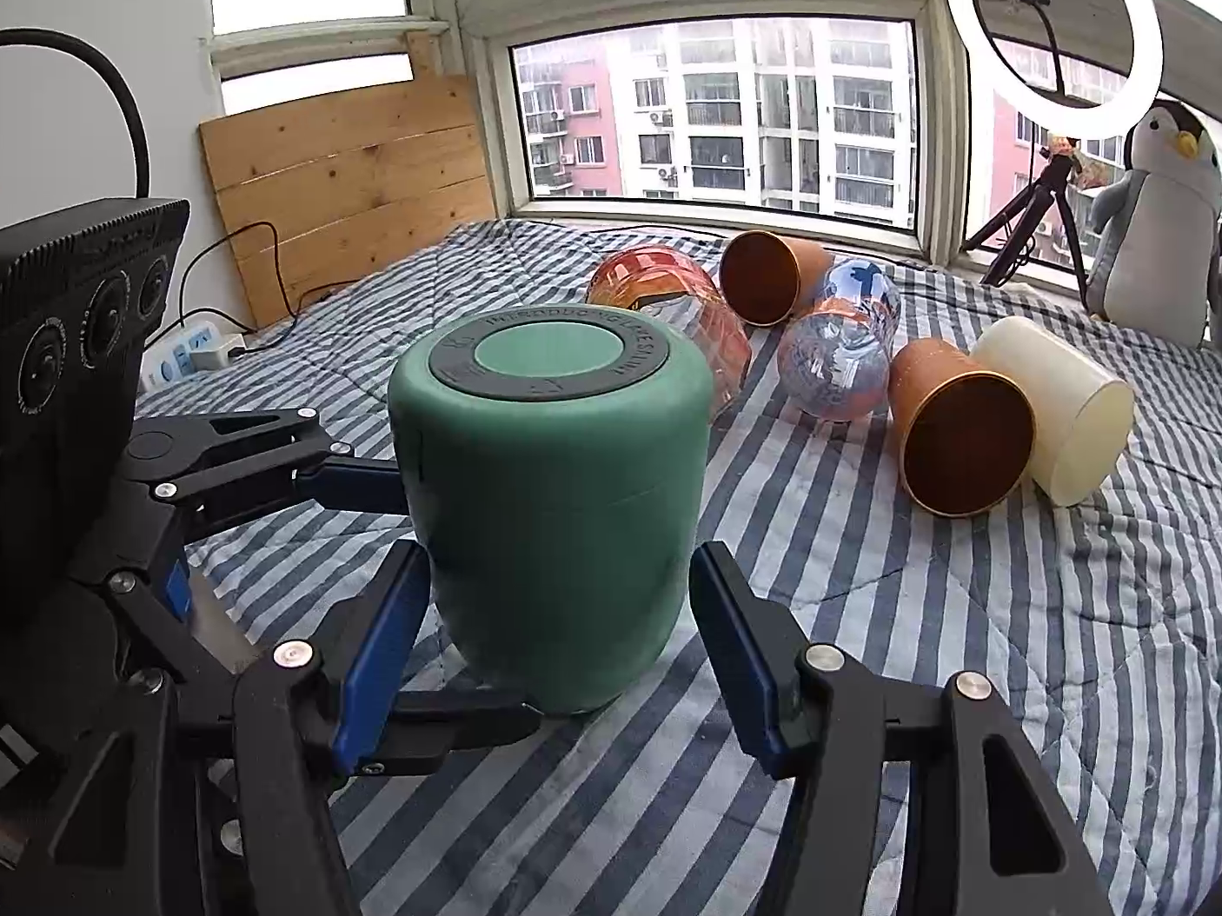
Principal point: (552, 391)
What is the position of the green cup in centimeters, measured from the camera along the axes x right, y up, z backward?
(-0.1, -2.0, -10.2)
